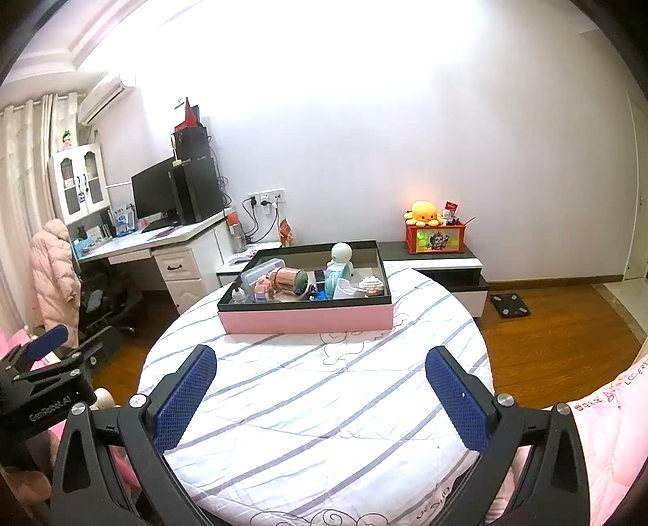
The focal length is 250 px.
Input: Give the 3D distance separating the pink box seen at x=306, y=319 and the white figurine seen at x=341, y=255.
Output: 17.8 centimetres.
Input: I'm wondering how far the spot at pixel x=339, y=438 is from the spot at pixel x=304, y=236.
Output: 144.8 centimetres.
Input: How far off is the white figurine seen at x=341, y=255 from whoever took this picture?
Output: 50.2 centimetres.
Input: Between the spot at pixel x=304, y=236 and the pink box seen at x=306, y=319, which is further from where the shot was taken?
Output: The spot at pixel x=304, y=236.
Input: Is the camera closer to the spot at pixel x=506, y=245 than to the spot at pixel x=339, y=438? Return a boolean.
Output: False
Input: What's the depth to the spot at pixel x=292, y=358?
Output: 34.0 centimetres.
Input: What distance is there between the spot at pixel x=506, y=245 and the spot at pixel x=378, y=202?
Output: 96.6 centimetres.
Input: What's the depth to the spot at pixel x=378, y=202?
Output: 142.2 centimetres.
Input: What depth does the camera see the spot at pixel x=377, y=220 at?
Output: 147.1 centimetres.
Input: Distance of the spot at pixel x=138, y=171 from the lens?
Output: 155.2 centimetres.
